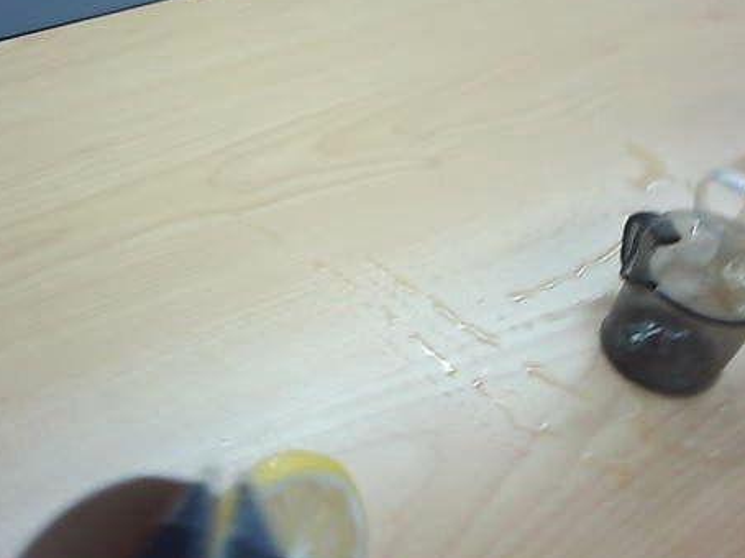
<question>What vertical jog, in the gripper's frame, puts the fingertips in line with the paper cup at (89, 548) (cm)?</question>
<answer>9.9 down</answer>
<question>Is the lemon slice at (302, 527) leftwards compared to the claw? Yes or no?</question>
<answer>no</answer>
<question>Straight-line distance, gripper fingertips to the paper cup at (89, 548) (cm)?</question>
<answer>12.9</answer>
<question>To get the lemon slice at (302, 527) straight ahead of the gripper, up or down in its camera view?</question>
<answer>down</answer>
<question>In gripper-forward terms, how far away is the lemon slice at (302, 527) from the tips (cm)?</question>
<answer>6.4</answer>
